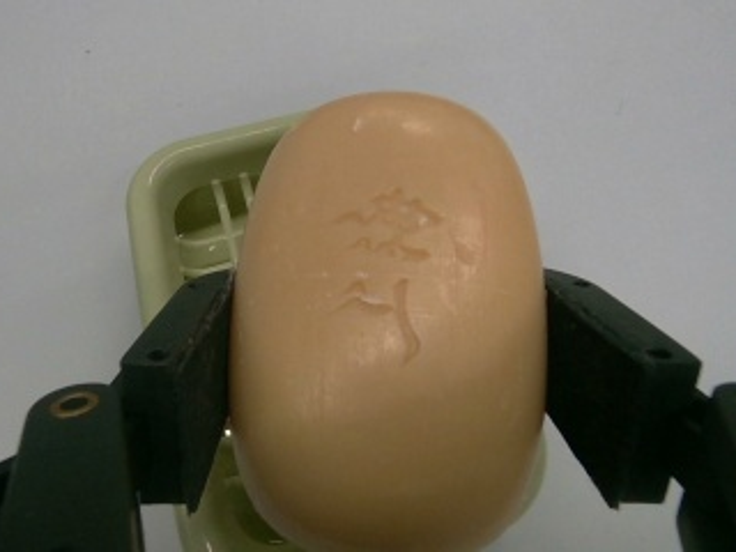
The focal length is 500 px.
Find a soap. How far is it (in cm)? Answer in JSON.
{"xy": [387, 318], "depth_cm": 7.6}
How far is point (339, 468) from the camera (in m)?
0.072
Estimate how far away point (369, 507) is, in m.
0.072
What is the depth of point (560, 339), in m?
0.085
